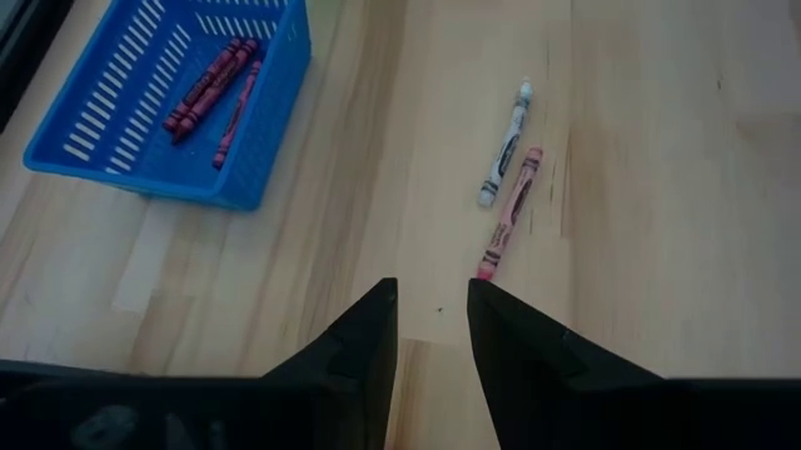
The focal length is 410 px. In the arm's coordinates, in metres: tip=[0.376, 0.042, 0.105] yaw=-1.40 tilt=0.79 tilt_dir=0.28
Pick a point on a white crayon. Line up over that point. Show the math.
White crayon: at (491, 186)
Spot straight below the gripper: (447, 353)
Gap right in the picture ~ 0.029 m
Gap up in the picture ~ 0.088 m
Picture right, in the arm's axes = (cos(yaw), sin(yaw)) = (cos(-1.40), sin(-1.40)) = (0.170, -0.985)
Picture up, in the arm's axes = (-sin(yaw), cos(yaw)) = (0.985, 0.170)
Move = gap right * picture right + gap up * picture up = 0.029 * (0.170, -0.985) + 0.088 * (0.985, 0.170) = (0.092, -0.014) m
Target = tip + move = (0.376, 0.042) + (0.092, -0.014) = (0.468, 0.028) m
Distance to move = sqrt(0.092**2 + (-0.014)**2) = 0.093 m
Lined up before the move (within 0.02 m)? 0.093 >= 0.02, so no
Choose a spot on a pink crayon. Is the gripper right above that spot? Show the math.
Pink crayon: at (215, 91)
Spot straight below the gripper: (447, 353)
Gap right in the picture ~ -0.145 m
Gap up in the picture ~ 0.166 m
Picture right, in the arm's axes = (cos(yaw), sin(yaw)) = (cos(-1.40), sin(-1.40)) = (0.170, -0.985)
Picture up, in the arm's axes = (-sin(yaw), cos(yaw)) = (0.985, 0.170)
Move = gap right * picture right + gap up * picture up = -0.145 * (0.170, -0.985) + 0.166 * (0.985, 0.170) = (0.139, 0.171) m
Target = tip + move = (0.376, 0.042) + (0.139, 0.171) = (0.515, 0.213) m
Distance to move = sqrt(0.139**2 + 0.171**2) = 0.220 m
Lined up (within 0.02 m)? 0.220 >= 0.02, so no
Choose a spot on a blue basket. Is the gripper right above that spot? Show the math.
Blue basket: at (102, 139)
Spot straight below the gripper: (447, 353)
Gap right in the picture ~ -0.196 m
Gap up in the picture ~ 0.118 m
Picture right, in the arm's axes = (cos(yaw), sin(yaw)) = (cos(-1.40), sin(-1.40)) = (0.170, -0.985)
Picture up, in the arm's axes = (-sin(yaw), cos(yaw)) = (0.985, 0.170)
Move = gap right * picture right + gap up * picture up = -0.196 * (0.170, -0.985) + 0.118 * (0.985, 0.170) = (0.083, 0.213) m
Target = tip + move = (0.376, 0.042) + (0.083, 0.213) = (0.459, 0.255) m
Distance to move = sqrt(0.083**2 + 0.213**2) = 0.229 m
Lined up (within 0.02 m)? 0.229 >= 0.02, so no
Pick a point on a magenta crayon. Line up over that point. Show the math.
Magenta crayon: at (227, 55)
Spot straight below the gripper: (447, 353)
Gap right in the picture ~ -0.141 m
Gap up in the picture ~ 0.195 m
Picture right, in the arm's axes = (cos(yaw), sin(yaw)) = (cos(-1.40), sin(-1.40)) = (0.170, -0.985)
Picture up, in the arm's axes = (-sin(yaw), cos(yaw)) = (0.985, 0.170)
Move = gap right * picture right + gap up * picture up = -0.141 * (0.170, -0.985) + 0.195 * (0.985, 0.170) = (0.168, 0.172) m
Target = tip + move = (0.376, 0.042) + (0.168, 0.172) = (0.544, 0.214) m
Distance to move = sqrt(0.168**2 + 0.172**2) = 0.240 m
Lined up before the move (within 0.02 m)? 0.240 >= 0.02, so no
